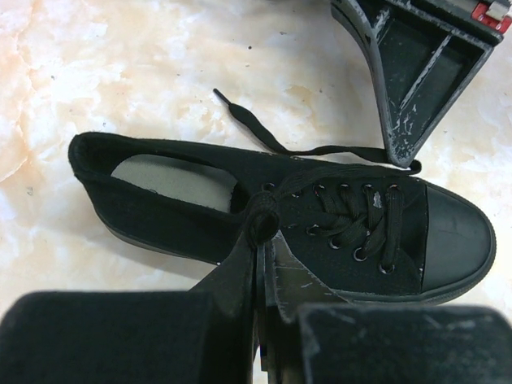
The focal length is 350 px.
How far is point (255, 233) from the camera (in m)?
0.131
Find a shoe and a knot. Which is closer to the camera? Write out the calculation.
Shoe: at (387, 235), depth ≈ 20.4 cm
Knot: at (262, 220), depth ≈ 13.3 cm
Depths: 13.3 < 20.4
Closer: knot
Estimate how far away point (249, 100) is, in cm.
27.0
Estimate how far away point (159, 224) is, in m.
0.193
